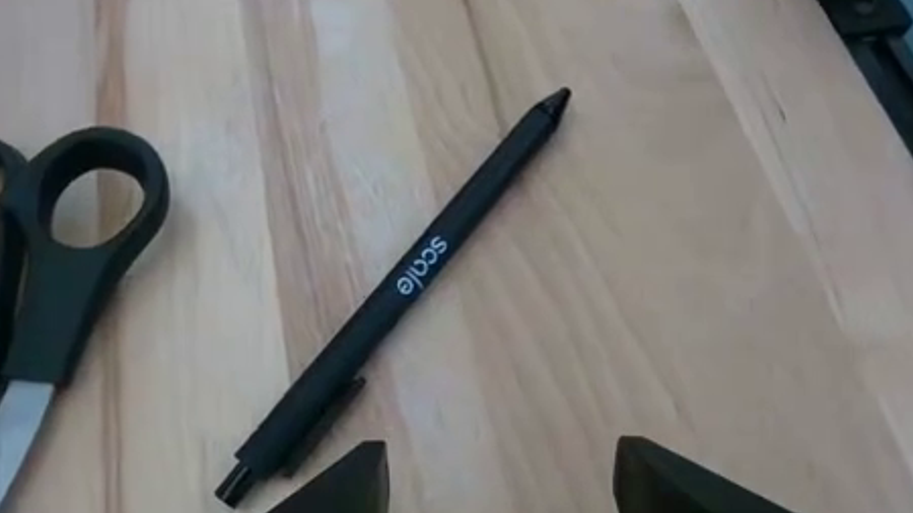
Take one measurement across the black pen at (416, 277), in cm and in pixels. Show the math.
Real size ≈ 14.6 cm
Edges: (229, 506), (569, 92)
Apparent size = √((569 − 229)² + (506 − 92)²) = 536 px
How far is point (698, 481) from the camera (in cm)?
8.6
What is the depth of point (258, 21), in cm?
21.2
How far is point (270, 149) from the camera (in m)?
0.19
